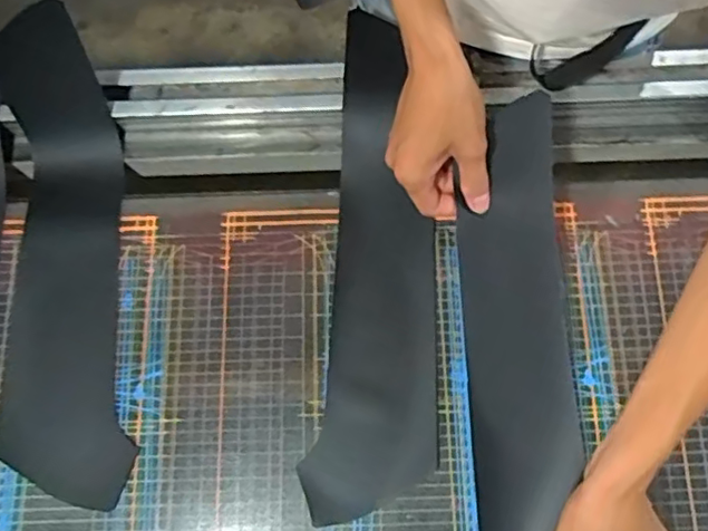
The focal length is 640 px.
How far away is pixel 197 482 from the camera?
531 millimetres

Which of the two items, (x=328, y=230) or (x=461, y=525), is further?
(x=328, y=230)

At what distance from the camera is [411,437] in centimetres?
53.1

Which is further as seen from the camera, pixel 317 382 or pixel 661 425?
pixel 317 382

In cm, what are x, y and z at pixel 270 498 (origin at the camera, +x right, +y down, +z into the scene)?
(-6.9, 19.2, 52.5)

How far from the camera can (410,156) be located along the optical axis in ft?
1.594

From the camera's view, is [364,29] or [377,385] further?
[364,29]

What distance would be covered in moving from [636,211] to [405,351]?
9.88 inches

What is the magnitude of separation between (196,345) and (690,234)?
45.2 centimetres

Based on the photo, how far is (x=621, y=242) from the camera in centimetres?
57.4

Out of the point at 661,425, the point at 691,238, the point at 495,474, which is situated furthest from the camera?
the point at 691,238

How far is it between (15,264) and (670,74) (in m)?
0.631

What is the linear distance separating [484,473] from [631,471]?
12.9cm

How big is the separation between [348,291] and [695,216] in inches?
12.70

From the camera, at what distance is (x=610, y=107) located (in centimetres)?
60.7

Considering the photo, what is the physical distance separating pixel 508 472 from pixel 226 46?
4.300ft

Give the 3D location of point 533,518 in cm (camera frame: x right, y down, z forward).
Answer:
(14.1, 19.8, 49.0)

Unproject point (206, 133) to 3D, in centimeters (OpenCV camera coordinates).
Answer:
(-14.2, -12.8, 62.7)

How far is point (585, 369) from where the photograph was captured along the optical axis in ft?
1.779

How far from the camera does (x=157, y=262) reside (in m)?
0.587

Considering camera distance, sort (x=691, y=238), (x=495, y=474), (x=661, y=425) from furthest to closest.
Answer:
1. (x=691, y=238)
2. (x=495, y=474)
3. (x=661, y=425)

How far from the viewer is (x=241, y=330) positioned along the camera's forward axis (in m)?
0.566

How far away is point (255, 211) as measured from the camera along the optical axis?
0.600m
